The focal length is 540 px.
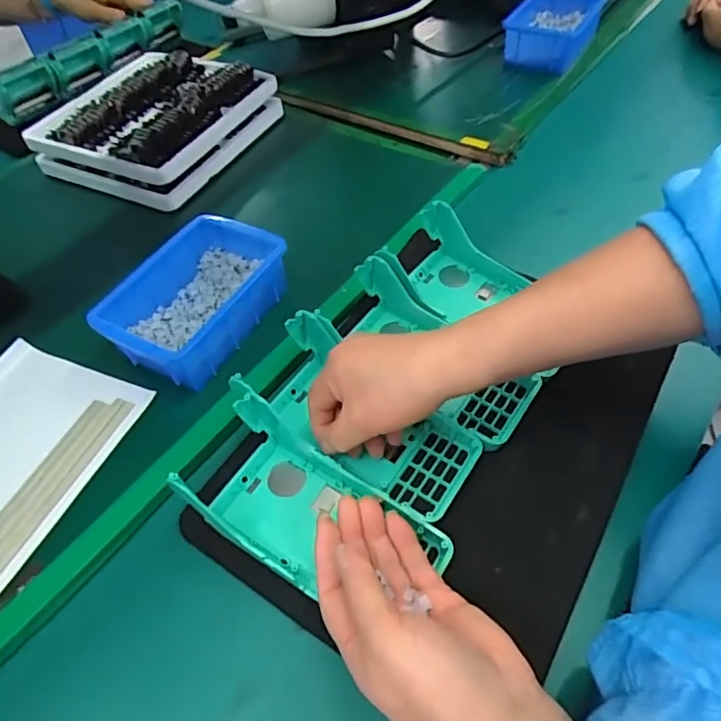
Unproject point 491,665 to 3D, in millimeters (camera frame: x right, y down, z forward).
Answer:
(59, 138, 244)

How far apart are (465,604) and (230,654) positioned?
186 mm

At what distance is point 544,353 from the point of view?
0.318 metres

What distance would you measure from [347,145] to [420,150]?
0.278ft

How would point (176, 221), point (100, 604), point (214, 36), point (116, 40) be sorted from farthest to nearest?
1. point (214, 36)
2. point (116, 40)
3. point (176, 221)
4. point (100, 604)

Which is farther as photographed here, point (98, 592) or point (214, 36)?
point (214, 36)

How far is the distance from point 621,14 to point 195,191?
0.707m

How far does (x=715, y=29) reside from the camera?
727 mm

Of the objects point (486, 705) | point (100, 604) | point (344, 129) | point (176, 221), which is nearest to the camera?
point (486, 705)

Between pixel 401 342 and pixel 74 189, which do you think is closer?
pixel 401 342

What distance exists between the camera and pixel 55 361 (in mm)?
459

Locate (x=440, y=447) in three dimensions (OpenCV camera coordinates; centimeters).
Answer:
(5.8, 6.4, 39.5)

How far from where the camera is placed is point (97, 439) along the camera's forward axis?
0.415 meters

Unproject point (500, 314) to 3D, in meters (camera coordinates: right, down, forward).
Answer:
(0.084, -0.027, 0.324)

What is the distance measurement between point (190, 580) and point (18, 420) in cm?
20.0

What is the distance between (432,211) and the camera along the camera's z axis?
0.475 meters

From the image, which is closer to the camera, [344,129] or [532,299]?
[532,299]

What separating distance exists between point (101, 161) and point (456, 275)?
39.5 cm

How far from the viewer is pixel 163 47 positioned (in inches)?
34.85

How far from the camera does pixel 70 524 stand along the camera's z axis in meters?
0.371

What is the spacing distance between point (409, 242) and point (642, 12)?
0.657 meters

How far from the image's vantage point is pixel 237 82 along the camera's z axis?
0.647 metres

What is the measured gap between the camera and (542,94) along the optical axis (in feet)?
2.208
